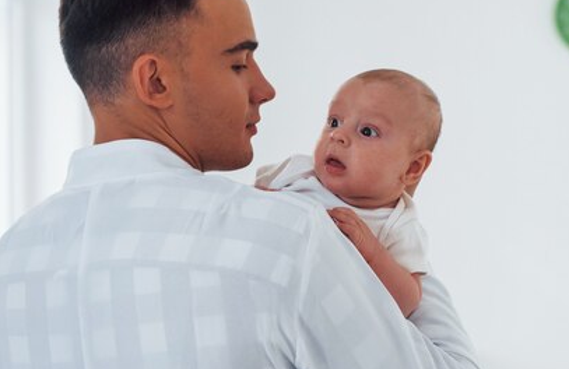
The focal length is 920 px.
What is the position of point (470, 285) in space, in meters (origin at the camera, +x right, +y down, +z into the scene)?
(0.65, 0.36, 3.19)

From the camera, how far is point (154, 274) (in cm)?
81

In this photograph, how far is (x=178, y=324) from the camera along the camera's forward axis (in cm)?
81

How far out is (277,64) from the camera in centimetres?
335

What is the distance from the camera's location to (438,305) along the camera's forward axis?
1.01 metres

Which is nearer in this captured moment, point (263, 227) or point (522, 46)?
point (263, 227)

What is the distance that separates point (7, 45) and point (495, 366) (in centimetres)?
192

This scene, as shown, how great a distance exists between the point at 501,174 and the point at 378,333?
2.47 meters

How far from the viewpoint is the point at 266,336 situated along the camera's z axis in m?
0.79

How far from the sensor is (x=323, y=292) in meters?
0.78

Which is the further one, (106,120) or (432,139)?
(432,139)

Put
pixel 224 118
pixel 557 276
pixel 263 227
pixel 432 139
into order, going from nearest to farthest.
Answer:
pixel 263 227 < pixel 224 118 < pixel 432 139 < pixel 557 276

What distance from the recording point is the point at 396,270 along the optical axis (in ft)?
3.41

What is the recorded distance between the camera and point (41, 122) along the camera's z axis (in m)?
2.78

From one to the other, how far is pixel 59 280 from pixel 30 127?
2010mm

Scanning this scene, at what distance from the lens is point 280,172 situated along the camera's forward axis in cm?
141

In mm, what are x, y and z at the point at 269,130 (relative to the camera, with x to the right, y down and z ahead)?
(-55, -196, 3360)

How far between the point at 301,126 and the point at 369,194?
2.03m

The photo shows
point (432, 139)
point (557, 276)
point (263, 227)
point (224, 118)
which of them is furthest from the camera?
point (557, 276)

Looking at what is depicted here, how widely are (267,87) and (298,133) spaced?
92.5 inches

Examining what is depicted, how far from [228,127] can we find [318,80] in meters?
2.40

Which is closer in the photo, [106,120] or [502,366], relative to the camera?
[106,120]

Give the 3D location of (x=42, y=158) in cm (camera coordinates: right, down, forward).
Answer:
(-72, -8, 278)
